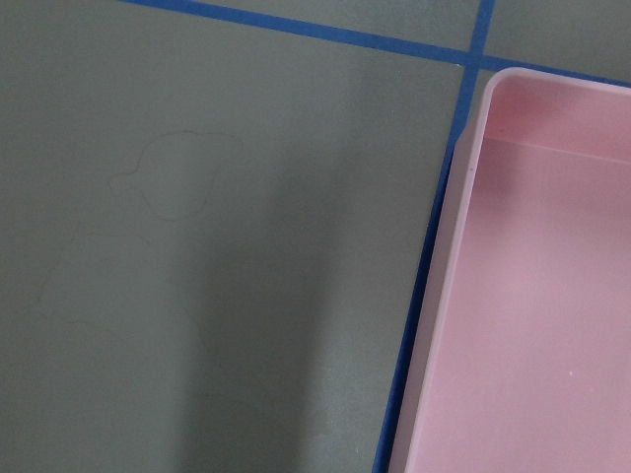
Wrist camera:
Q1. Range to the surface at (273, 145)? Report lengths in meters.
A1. 0.342

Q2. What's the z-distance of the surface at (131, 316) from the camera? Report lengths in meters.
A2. 0.352

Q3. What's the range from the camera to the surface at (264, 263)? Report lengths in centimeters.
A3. 34.3

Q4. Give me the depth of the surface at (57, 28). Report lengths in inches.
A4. 14.0

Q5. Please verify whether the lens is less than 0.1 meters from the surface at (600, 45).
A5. No.

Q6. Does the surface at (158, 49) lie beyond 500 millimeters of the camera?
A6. No.

